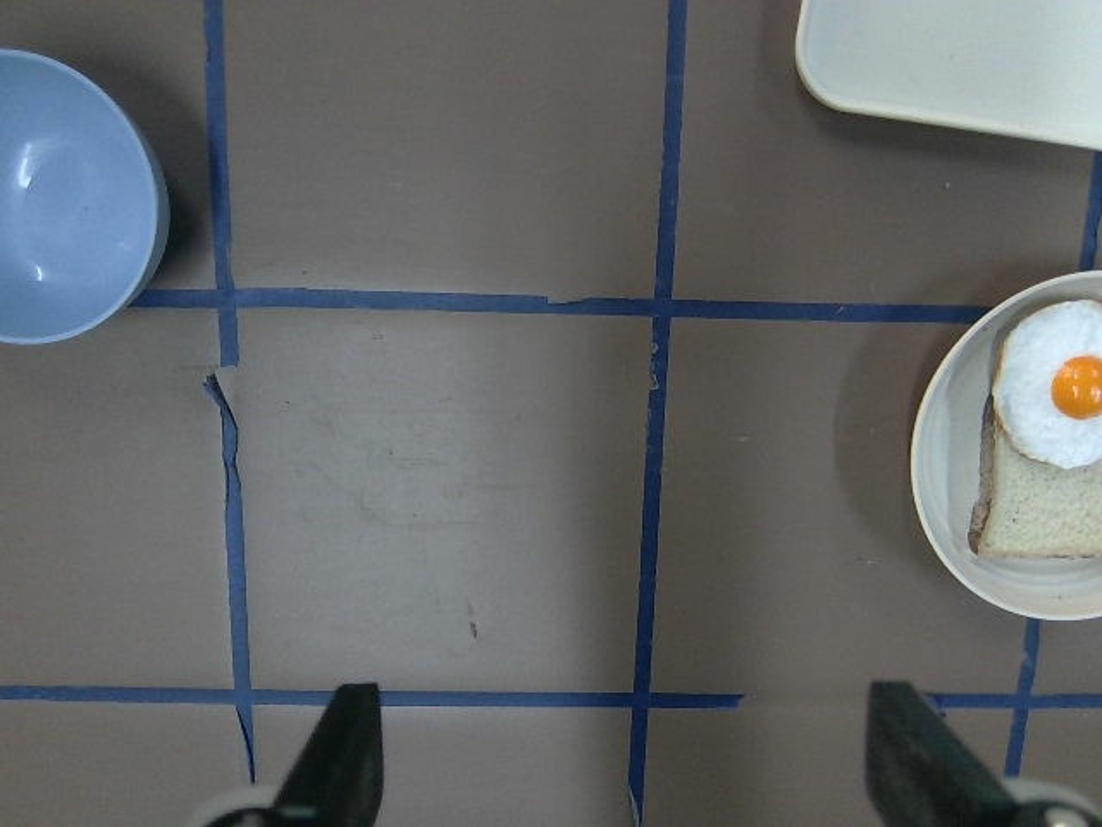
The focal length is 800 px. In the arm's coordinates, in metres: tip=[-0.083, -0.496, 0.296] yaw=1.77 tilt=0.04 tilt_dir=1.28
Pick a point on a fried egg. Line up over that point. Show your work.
Fried egg: at (1046, 388)
Going straight down, the gripper lands at: (560, 447)
Offset right in the picture ~ 0.264 m
Offset up in the picture ~ 0.029 m
Picture right, in the arm's axes = (cos(yaw), sin(yaw)) = (cos(1.77), sin(1.77)) = (-0.198, 0.980)
Picture up, in the arm's axes = (-sin(yaw), cos(yaw)) = (-0.980, -0.198)
Move = offset right * picture right + offset up * picture up = 0.264 * (-0.198, 0.980) + 0.029 * (-0.980, -0.198) = (-0.081, 0.253) m
Goal = tip + move = (-0.083, -0.496) + (-0.081, 0.253) = (-0.164, -0.243) m
Distance to move = sqrt((-0.081)**2 + 0.253**2) = 0.266 m
Lined up already (within 0.02 m)? 0.266 >= 0.02, so no
